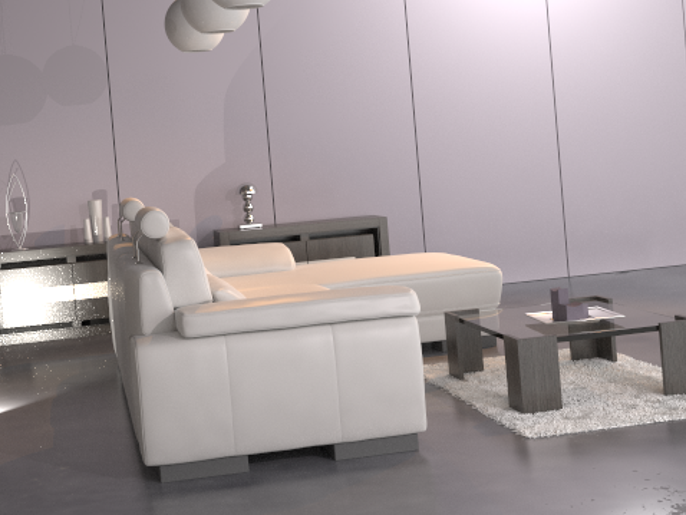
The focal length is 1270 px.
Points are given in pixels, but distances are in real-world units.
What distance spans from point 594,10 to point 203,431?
18.4 feet

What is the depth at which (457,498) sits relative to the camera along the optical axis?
3658mm

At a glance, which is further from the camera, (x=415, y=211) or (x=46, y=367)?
(x=415, y=211)

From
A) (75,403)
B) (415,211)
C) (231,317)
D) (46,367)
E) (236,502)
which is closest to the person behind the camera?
(236,502)

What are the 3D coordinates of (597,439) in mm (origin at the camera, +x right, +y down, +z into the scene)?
(827, 589, 4207)

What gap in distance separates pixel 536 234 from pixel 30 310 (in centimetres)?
341

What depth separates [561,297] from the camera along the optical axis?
4.98 meters

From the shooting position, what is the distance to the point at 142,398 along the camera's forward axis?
13.2 feet

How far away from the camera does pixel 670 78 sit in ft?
29.1

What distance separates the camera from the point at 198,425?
4.06m

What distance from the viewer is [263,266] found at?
6530 mm

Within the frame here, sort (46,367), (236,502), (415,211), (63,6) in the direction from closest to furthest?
1. (236,502)
2. (46,367)
3. (63,6)
4. (415,211)

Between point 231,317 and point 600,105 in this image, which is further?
point 600,105

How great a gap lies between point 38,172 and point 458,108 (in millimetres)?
2811

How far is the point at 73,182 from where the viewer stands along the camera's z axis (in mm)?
8055

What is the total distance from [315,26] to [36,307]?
2557 millimetres

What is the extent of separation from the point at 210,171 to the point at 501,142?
1993 millimetres

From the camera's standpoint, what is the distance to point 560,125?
8718 mm

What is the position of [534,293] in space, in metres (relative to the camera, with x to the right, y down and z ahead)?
(1.21, 0.22, 8.09)

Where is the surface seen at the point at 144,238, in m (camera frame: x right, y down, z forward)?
(-0.81, -0.08, 5.16)

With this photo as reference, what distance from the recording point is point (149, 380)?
158 inches

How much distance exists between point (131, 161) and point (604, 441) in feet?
15.3
